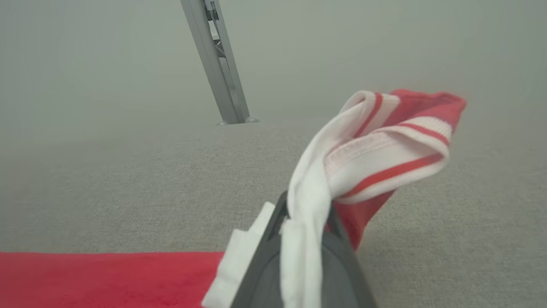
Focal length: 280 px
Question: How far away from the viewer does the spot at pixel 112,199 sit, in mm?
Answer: 301 millimeters

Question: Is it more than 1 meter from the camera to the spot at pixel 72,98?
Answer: no

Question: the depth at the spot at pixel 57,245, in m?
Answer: 0.257 meters

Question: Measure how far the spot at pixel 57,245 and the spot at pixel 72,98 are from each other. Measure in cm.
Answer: 68.5 centimeters

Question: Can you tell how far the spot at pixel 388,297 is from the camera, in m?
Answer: 0.163 meters

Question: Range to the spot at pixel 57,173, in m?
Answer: 0.386 meters

